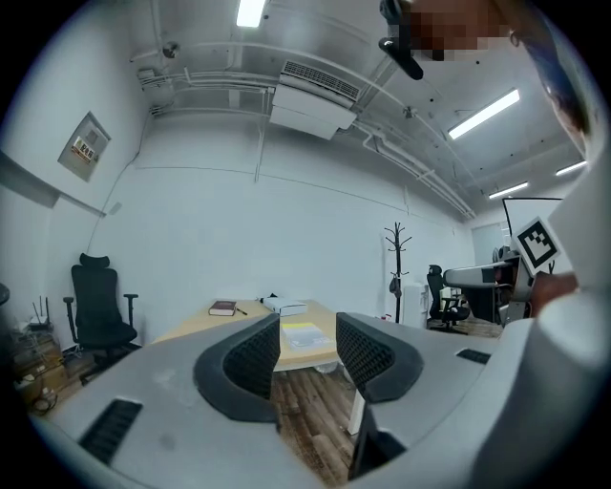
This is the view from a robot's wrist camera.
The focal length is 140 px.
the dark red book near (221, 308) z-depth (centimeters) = 79
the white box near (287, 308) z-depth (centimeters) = 93
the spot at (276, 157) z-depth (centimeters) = 163
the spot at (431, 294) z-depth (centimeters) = 171
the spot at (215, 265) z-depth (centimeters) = 124
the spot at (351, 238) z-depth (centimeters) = 179
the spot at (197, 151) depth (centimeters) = 129
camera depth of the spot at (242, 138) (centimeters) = 150
